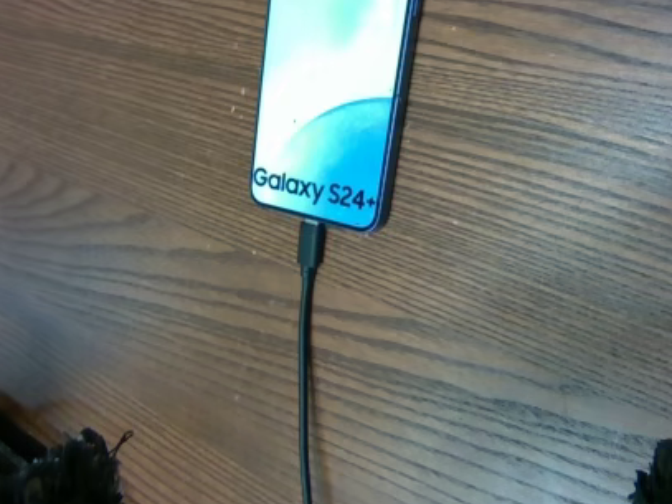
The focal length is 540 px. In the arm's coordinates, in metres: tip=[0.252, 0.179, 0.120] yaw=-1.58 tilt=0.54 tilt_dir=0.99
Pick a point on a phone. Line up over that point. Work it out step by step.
Phone: pixel (342, 15)
Spot straight below the gripper: (544, 315)
Offset right in the picture ≈ -0.087 m
Offset up in the picture ≈ 0.121 m
Picture right, in the arm's axes = (cos(yaw), sin(yaw)) = (cos(-1.58), sin(-1.58)) = (-0.009, -1.000)
Picture up, in the arm's axes = (-sin(yaw), cos(yaw)) = (1.000, -0.009)
Move = offset right · picture right + offset up · picture up = -0.087 · (-0.009, -1.000) + 0.121 · (1.000, -0.009) = (0.122, 0.086) m
Goal = tip + move = (0.252, 0.179) + (0.122, 0.086) = (0.374, 0.265) m
Distance to move = √(0.122² + 0.086²) = 0.149 m
Lined up already (within 0.02 m)? 0.149 ≥ 0.02, so no
